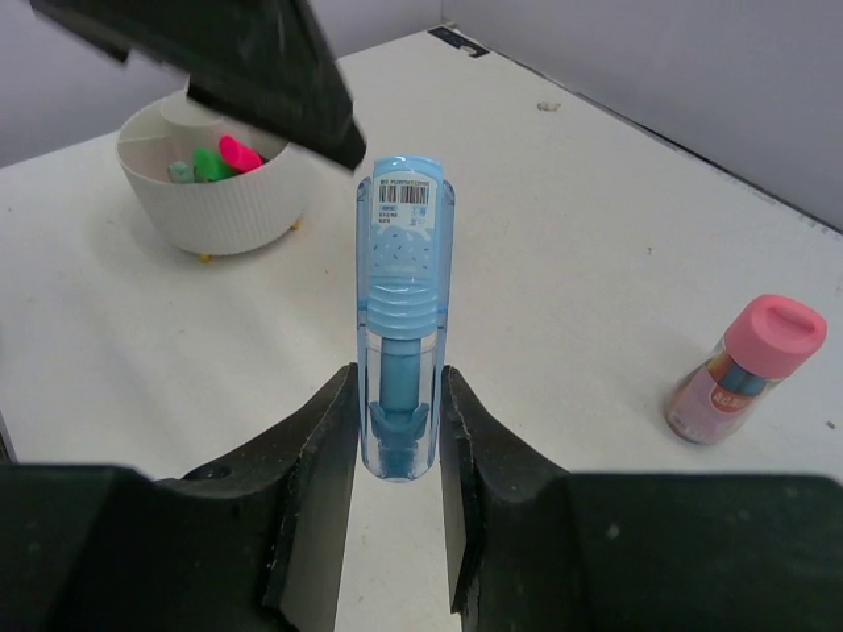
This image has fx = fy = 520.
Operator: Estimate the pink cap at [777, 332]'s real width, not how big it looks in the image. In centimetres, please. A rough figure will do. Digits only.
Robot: 5
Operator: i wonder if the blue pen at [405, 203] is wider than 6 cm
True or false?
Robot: false
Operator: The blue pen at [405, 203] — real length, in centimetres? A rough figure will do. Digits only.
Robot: 9
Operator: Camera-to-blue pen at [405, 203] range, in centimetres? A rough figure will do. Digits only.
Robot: 13
